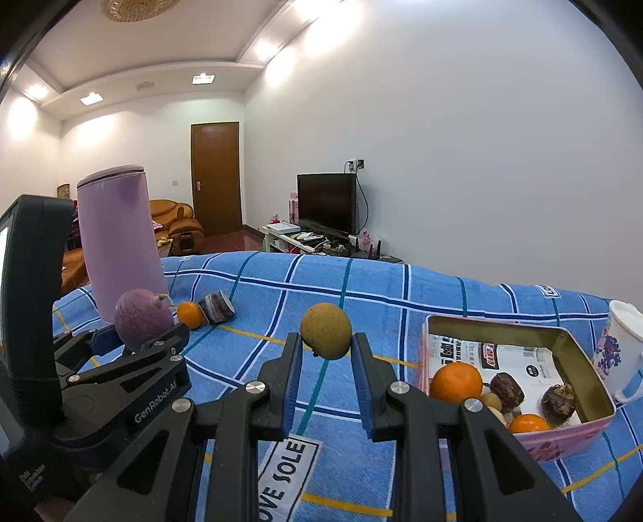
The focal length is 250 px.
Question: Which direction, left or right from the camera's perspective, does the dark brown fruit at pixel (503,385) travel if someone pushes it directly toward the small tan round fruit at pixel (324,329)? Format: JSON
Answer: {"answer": "left"}

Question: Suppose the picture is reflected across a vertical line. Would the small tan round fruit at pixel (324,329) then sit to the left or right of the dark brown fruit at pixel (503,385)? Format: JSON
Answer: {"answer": "right"}

